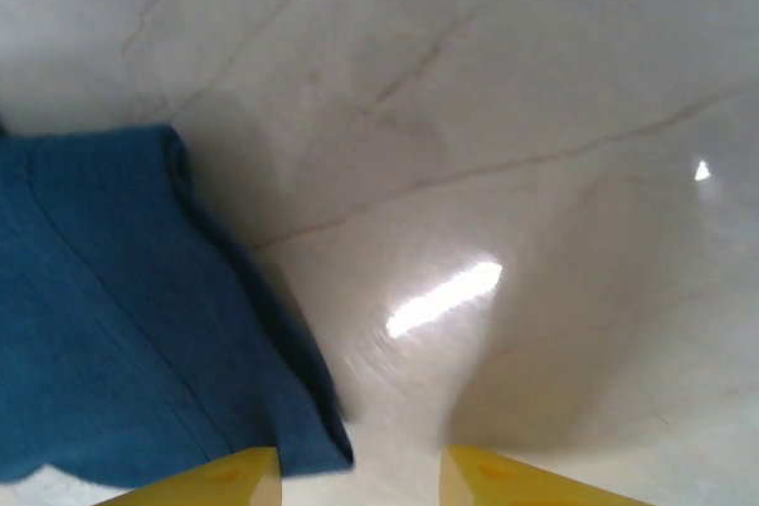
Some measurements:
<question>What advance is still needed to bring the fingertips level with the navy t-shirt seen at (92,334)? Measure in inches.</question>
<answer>Approximately 0.2 inches.</answer>
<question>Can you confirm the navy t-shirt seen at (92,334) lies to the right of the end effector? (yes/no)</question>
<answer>No.</answer>
